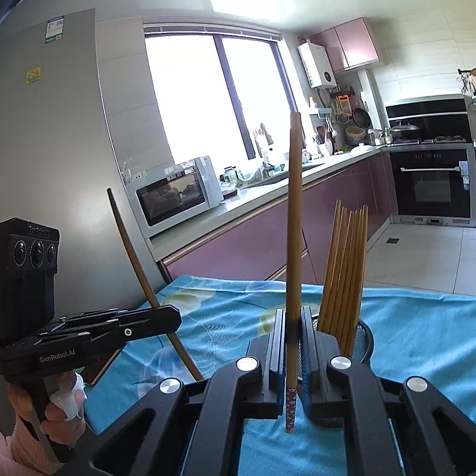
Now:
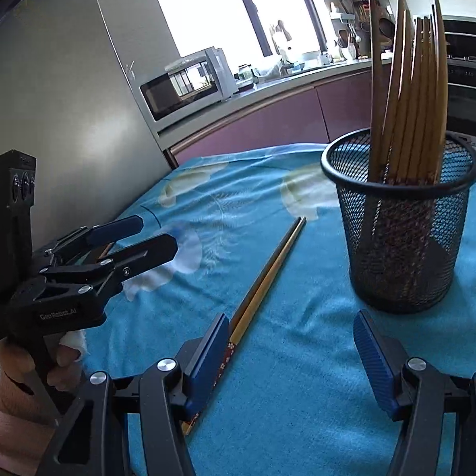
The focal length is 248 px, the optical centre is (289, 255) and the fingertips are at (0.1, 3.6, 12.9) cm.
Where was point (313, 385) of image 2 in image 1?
[278, 468]
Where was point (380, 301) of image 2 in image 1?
[319, 421]
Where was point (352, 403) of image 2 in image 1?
out of view
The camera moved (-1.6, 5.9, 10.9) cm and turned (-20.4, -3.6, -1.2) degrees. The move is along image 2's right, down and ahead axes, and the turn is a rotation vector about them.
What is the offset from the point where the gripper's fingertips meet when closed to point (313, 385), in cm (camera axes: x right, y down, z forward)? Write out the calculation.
Match in image 1: (278, 468)
Lens distortion: too large to triangulate
Depth by eye ≈ 13.7 cm
Right of the camera ≈ 1.4 cm
Down from the camera ≈ 8.0 cm
Offset = (right, down, depth) - fingertips = (1.4, 8.0, 13.7) - (0.1, 3.6, 12.9) = (1.3, 4.4, 0.8) cm
Would closing now pinch that exact spot? no
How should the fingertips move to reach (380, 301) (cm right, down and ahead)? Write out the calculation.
Match in image 1: (319, 421)
Lens distortion: noticeable, but triangulation still works here
Corrected for the turn = (319, 421) rotated by (20.4, 3.6, 1.2) degrees = (327, 315)
Parallax in x = 327 - 380 = -53 px
Pixels from centre = 327 - 289 = 38 px
Depth = (focal length · move right - pixels from centre · move ahead) / parallax = (248 · (-1.6) - 38 · 10.9) / (-53) = (-396.8 - 414.2) / (-53) = -811 / (-53) = 15.3 cm
Right of the camera ≈ 5.9 cm
Down from the camera ≈ 3.0 cm
Offset = (right, down, depth) - fingertips = (5.9, 3.0, 15.3) - (0.1, 3.6, 12.9) = (5.8, -0.6, 2.4) cm
Would closing now pinch that exact spot? no
